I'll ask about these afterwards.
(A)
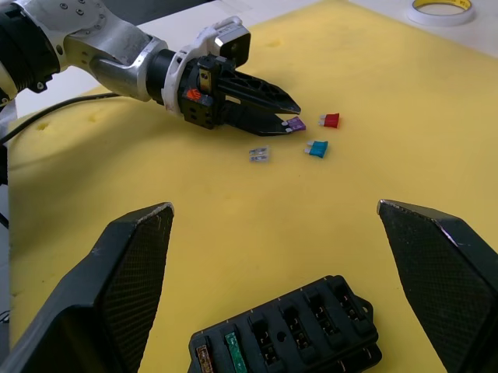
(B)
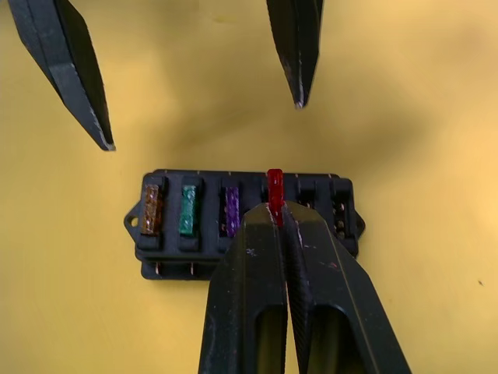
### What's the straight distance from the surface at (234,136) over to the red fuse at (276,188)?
~6.0 cm

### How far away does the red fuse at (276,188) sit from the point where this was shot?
Approximately 10.7 cm.

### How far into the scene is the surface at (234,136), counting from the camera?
Maybe 15.8 cm.

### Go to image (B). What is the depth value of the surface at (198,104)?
Somewhere near 16.4 cm.

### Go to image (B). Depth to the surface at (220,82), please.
That's 16.9 cm.

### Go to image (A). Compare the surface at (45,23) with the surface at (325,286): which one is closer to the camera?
Looks like the surface at (325,286).

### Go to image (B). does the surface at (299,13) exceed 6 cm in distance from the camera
yes

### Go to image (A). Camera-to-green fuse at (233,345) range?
The depth is 14.2 cm.

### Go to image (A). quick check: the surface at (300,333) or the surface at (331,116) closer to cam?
The surface at (300,333) is closer to the camera.

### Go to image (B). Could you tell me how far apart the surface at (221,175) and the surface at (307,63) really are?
roughly 5.7 cm

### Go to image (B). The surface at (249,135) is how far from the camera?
I'd say 15.8 cm.

